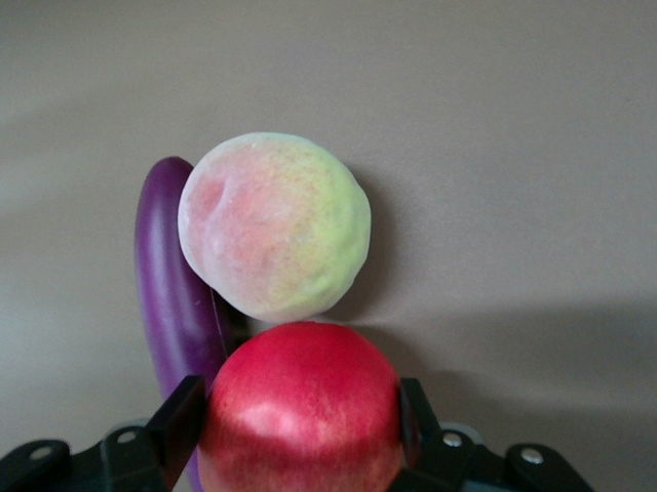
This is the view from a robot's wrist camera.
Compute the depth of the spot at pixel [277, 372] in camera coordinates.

Approximately 132 millimetres.

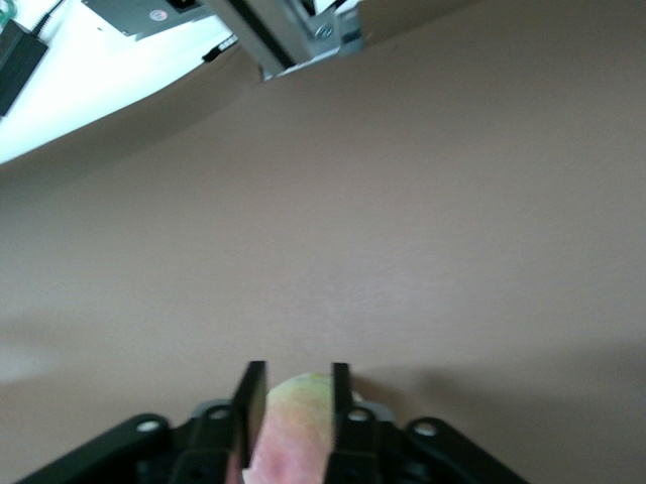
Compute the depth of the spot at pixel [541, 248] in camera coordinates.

Approximately 218 millimetres.

